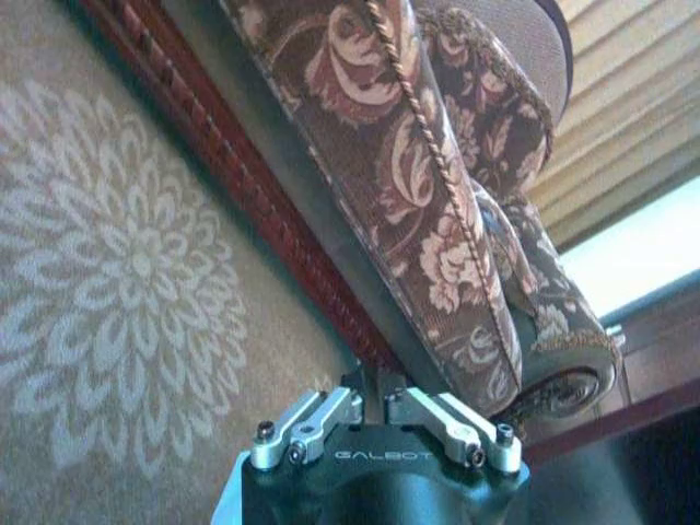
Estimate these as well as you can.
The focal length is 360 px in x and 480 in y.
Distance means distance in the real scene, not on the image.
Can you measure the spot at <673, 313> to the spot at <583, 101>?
107.1 centimetres.
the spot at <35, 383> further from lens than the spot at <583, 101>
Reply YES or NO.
NO.
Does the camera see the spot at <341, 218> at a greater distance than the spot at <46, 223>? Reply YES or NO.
YES.
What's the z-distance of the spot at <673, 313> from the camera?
191.9 centimetres.
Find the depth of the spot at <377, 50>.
50.5 centimetres.
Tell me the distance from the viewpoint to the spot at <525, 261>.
107.2 centimetres.
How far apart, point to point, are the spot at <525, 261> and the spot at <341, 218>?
65.2 centimetres.
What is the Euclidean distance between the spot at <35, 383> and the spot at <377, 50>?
50.5 centimetres.
